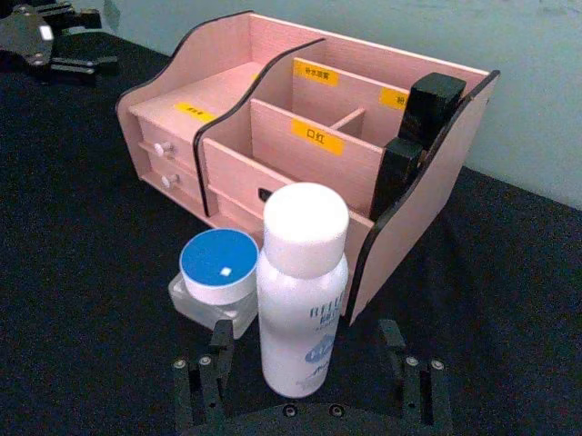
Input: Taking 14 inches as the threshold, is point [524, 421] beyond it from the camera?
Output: Nope
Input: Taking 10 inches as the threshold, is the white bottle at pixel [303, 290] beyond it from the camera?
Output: Nope
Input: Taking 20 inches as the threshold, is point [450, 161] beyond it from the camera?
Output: Nope
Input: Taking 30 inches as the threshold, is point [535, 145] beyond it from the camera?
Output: Nope
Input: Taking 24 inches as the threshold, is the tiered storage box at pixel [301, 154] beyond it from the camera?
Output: Nope
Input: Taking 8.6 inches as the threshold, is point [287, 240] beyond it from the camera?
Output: Nope
